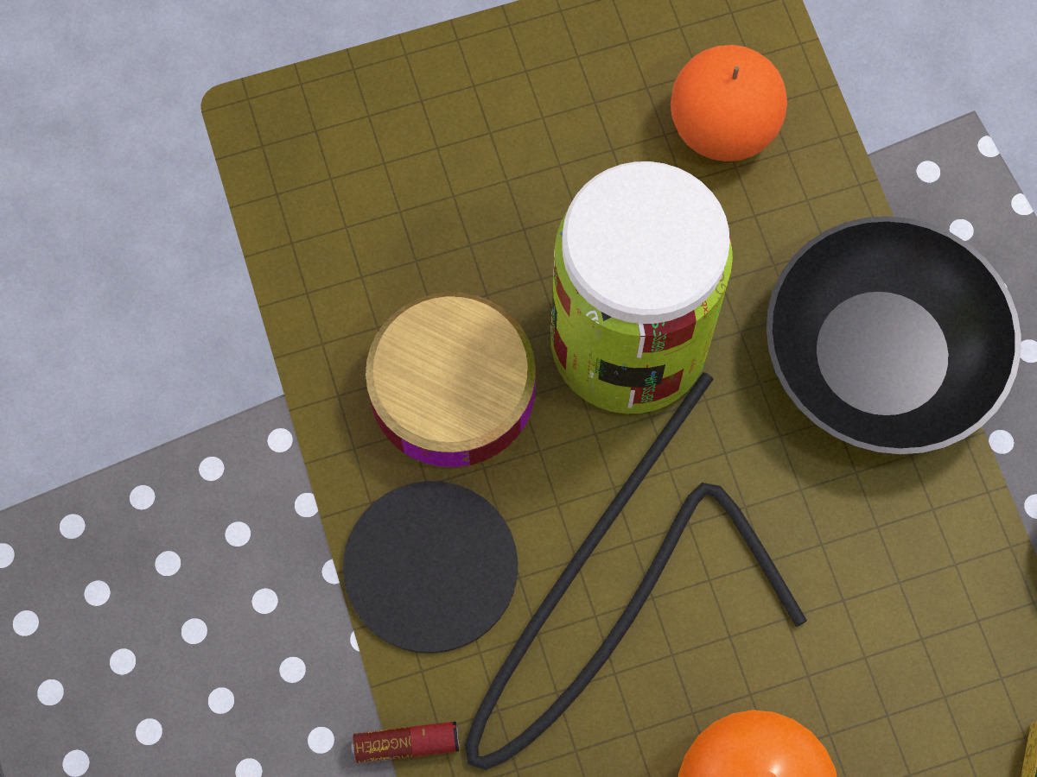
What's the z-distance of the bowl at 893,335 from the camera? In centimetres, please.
Somewhere near 94.5 centimetres.

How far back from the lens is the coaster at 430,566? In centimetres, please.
Roughly 90.6 centimetres.

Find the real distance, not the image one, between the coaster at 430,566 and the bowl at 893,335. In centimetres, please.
Just about 26.8 centimetres.

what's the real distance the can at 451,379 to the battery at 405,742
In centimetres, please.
Around 17.9 centimetres, point to point.

